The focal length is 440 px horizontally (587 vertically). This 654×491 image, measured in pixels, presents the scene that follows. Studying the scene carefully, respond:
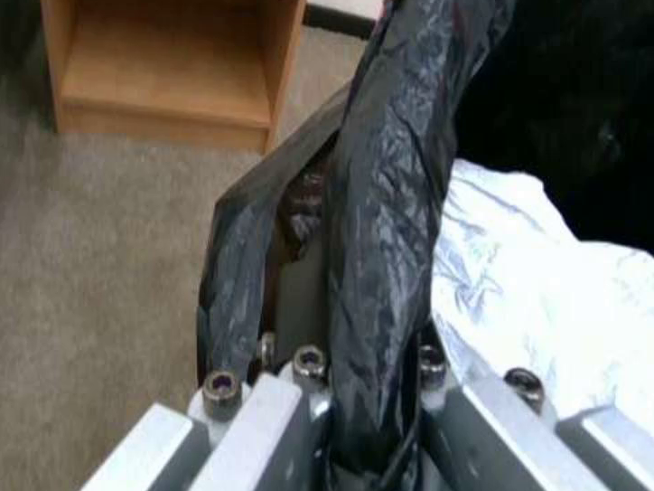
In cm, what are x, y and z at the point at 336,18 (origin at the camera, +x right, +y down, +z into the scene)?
(2.4, -44.2, 115.1)

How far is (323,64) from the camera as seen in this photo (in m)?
1.098

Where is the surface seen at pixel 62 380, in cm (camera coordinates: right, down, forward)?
(-35.8, 13.7, 56.9)

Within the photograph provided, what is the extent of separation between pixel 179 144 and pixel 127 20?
0.700ft

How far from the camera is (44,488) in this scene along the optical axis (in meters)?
0.508

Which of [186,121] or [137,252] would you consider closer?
[137,252]

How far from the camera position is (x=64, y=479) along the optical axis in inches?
20.49

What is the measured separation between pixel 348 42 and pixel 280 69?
0.441m

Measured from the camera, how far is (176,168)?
0.801m

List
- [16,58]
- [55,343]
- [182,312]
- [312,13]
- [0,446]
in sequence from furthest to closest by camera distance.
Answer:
[312,13], [16,58], [182,312], [55,343], [0,446]

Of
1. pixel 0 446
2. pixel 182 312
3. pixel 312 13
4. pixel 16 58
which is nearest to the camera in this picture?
pixel 0 446

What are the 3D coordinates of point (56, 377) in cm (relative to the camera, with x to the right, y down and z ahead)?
(-36.6, 13.4, 56.7)

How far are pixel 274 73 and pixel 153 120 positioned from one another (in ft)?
0.771

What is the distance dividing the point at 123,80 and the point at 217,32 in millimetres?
229

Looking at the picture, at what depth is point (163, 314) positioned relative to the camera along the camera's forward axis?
665 millimetres

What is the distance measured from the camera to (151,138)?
80.9 cm

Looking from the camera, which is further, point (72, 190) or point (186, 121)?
point (186, 121)

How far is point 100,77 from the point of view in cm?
75.1

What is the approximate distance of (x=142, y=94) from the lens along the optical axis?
2.520 feet

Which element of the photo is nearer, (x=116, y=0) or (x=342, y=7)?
(x=116, y=0)

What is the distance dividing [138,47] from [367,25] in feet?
2.006

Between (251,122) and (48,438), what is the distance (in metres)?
0.517

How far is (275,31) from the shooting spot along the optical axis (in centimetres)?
82.1
